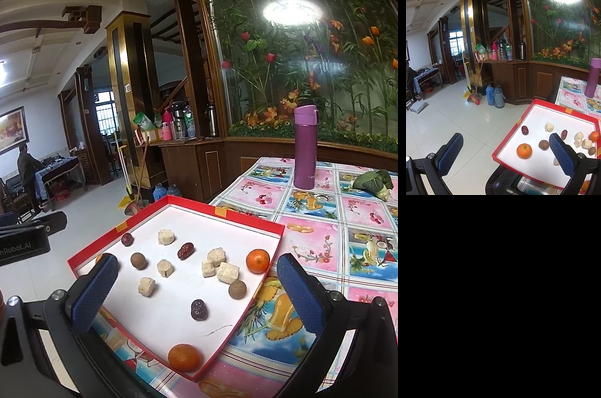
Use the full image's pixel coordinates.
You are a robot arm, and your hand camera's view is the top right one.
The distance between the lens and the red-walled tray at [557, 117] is 0.30 m.
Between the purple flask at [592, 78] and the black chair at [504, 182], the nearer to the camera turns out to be the black chair.
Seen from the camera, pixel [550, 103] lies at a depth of 0.33 m.
